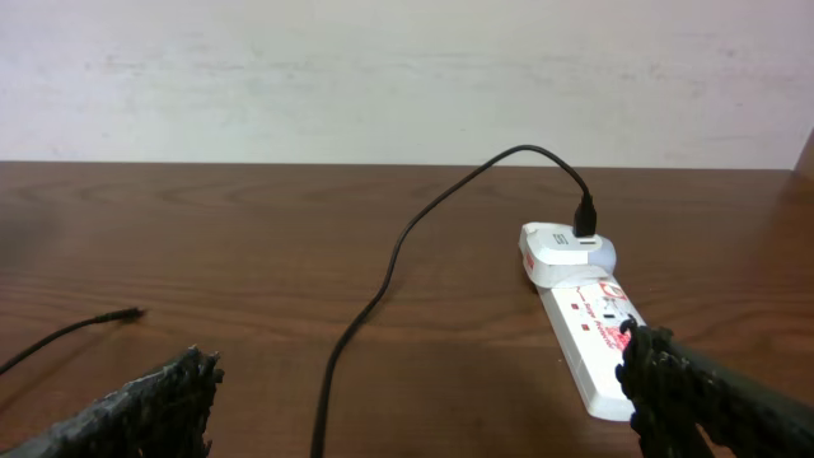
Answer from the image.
distance from fingertips to the white adapter at x=569, y=262 (cm): 26.4
